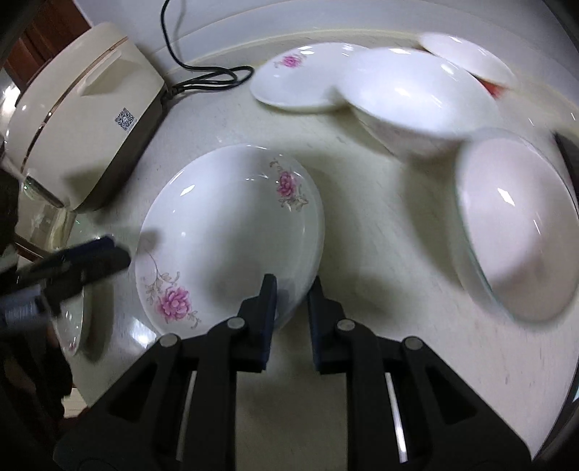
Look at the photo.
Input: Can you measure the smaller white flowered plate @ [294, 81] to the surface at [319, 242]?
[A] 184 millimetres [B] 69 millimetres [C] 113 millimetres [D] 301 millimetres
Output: [A] 184 millimetres
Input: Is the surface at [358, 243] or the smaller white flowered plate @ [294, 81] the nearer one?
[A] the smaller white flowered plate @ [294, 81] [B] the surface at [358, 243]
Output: [B] the surface at [358, 243]
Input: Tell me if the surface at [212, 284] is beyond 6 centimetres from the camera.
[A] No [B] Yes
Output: [B] Yes
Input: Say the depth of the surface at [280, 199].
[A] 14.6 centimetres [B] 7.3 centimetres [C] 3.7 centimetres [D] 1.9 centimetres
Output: [A] 14.6 centimetres
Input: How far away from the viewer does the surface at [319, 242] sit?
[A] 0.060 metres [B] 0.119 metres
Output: [B] 0.119 metres
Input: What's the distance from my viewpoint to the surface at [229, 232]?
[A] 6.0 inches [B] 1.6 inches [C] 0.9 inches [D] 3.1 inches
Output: [A] 6.0 inches
